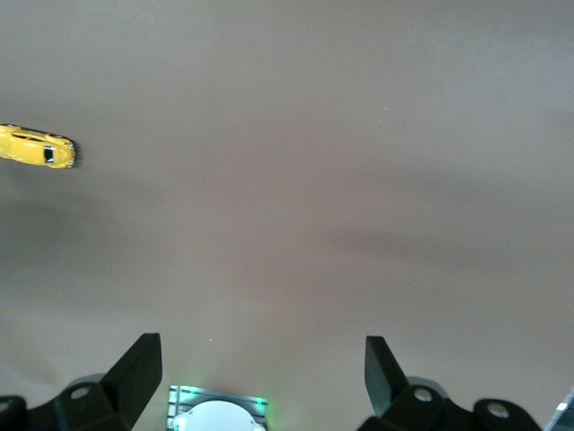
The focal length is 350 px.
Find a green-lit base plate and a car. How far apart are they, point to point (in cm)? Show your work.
Green-lit base plate: at (187, 396), depth ≈ 69.2 cm
Car: at (38, 147), depth ≈ 48.4 cm
Gap across the image ≈ 48.2 cm
Depth gap = 69.2 - 48.4 = 20.8 cm
Distance = √(gap across the image² + depth gap²) = √(48.2² + 20.8²) = 52.5 cm
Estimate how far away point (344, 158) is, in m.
0.507
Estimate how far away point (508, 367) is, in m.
0.646
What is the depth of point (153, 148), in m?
0.508
